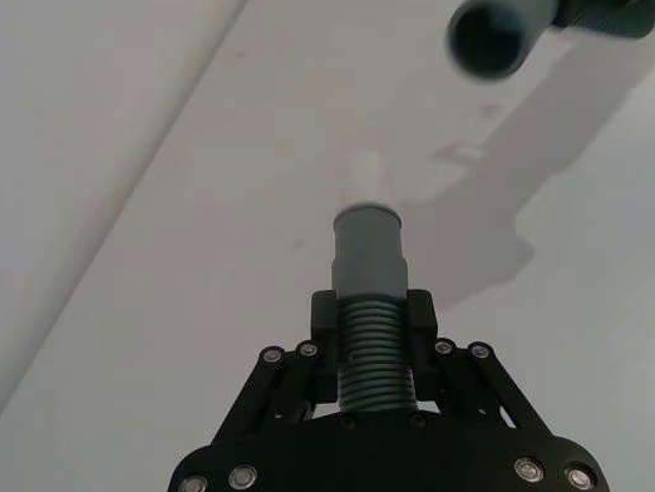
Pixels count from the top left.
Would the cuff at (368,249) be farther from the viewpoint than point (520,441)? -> Yes.
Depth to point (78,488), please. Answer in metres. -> It's about 0.245 m away.
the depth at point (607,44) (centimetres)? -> The depth is 41.0 cm.
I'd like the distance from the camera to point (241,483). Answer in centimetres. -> 9.1 cm, roughly.
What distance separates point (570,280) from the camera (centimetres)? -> Approximately 28.4 cm.
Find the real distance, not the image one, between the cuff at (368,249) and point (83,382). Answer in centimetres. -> roughly 21.2 cm
